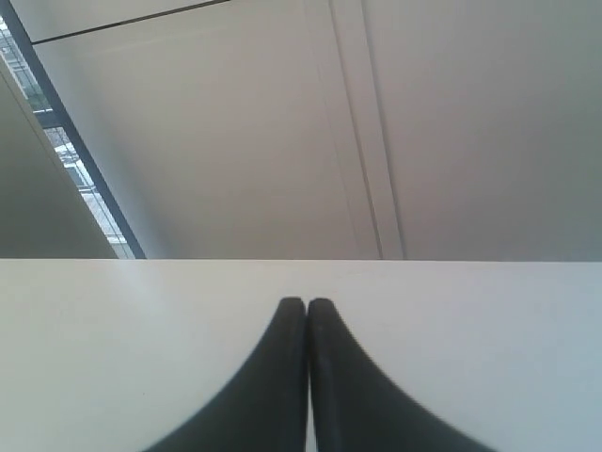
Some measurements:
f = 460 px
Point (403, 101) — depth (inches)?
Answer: Around 40.3 inches.
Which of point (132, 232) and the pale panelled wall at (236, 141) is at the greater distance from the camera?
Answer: Point (132, 232).
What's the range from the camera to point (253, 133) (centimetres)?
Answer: Around 121.3 centimetres.
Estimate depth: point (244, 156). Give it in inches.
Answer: Around 50.0 inches.
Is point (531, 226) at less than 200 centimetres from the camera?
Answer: Yes.
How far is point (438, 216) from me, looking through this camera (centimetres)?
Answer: Around 116.8 centimetres.
